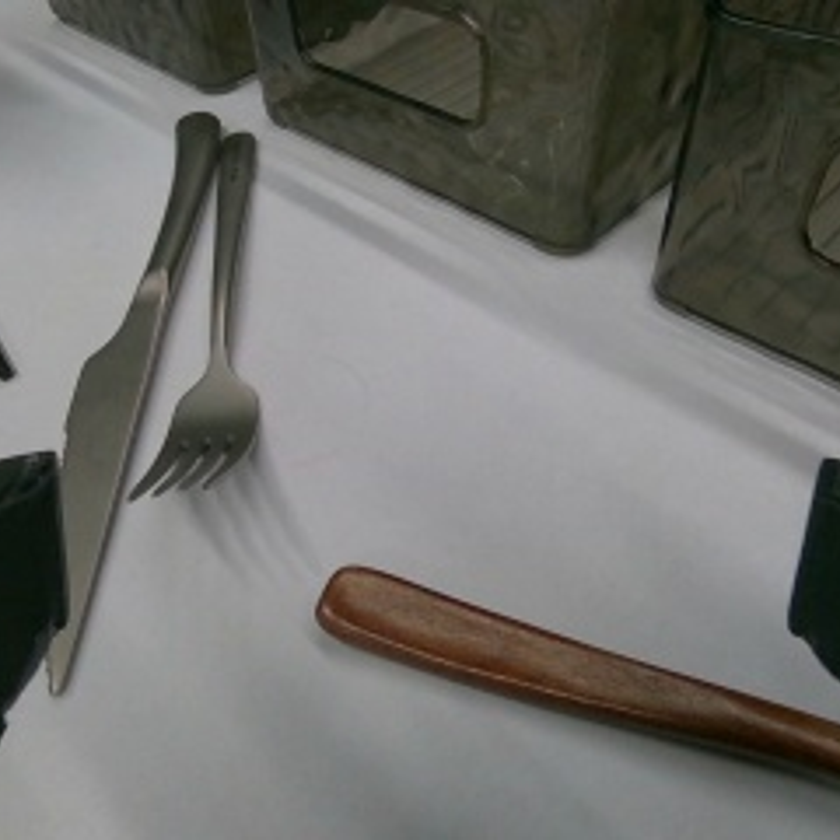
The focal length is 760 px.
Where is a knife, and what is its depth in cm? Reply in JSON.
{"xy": [117, 376], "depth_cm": 21.0}
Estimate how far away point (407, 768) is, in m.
0.138
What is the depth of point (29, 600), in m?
0.075
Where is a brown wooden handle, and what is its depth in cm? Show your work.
Pixel: (383, 614)
Edges: (644, 726), (663, 669)
Size in pixels = √((663 - 644)² + (726 - 669)²) = 60 px
Physical size ≈ 1.1 cm
Distance from the camera = focal length × physical size / size in pixels = 760 × 1.1 / 60 = 13.9 cm
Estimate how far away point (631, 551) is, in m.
0.161
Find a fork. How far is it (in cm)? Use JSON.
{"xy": [211, 425], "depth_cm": 19.5}
